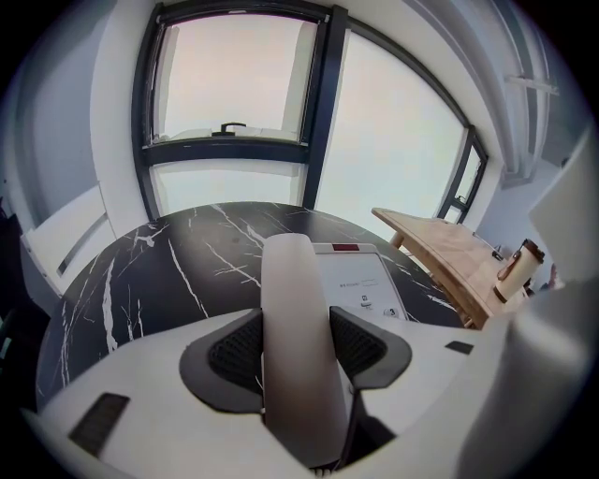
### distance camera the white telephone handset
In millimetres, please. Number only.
99

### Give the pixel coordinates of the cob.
Not visible

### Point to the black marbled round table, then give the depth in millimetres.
<168, 272>, 184 millimeters

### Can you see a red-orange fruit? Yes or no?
No

